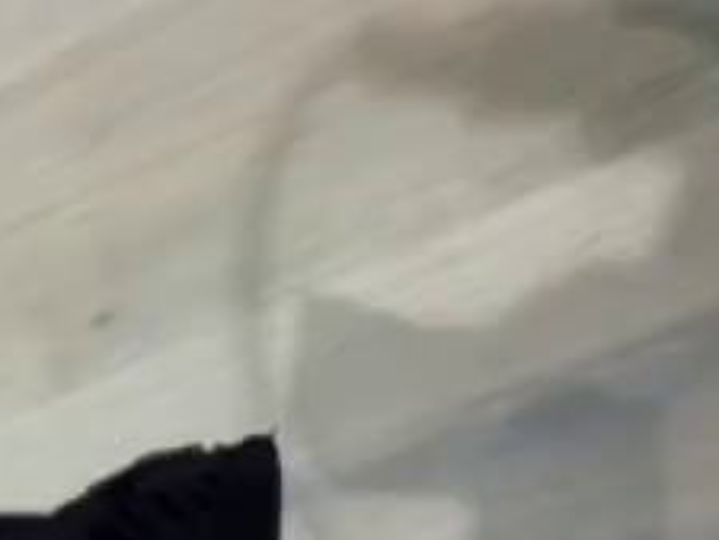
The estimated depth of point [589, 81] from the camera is 30.9 centimeters.
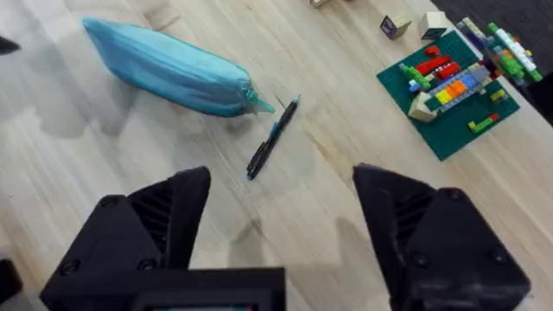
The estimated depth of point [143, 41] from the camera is 38.6 centimeters.
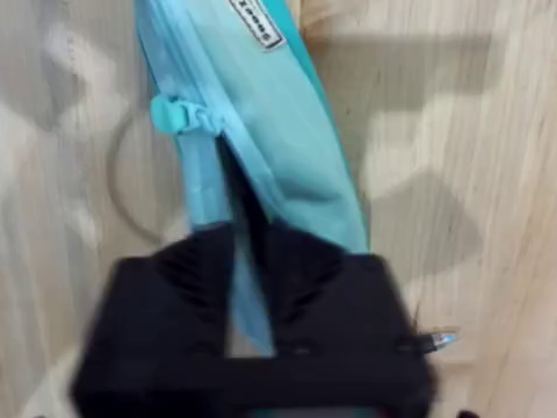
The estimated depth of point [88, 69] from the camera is 25.4 centimeters.
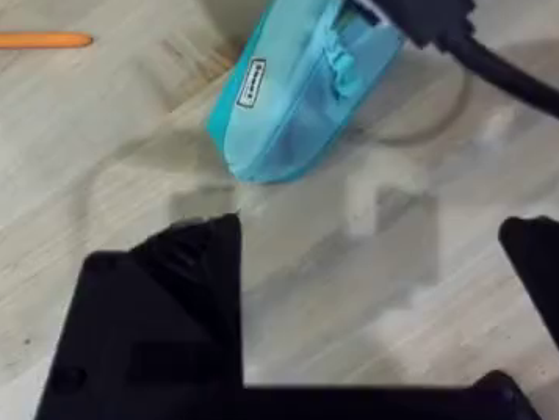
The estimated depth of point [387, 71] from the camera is 41.3 centimeters.
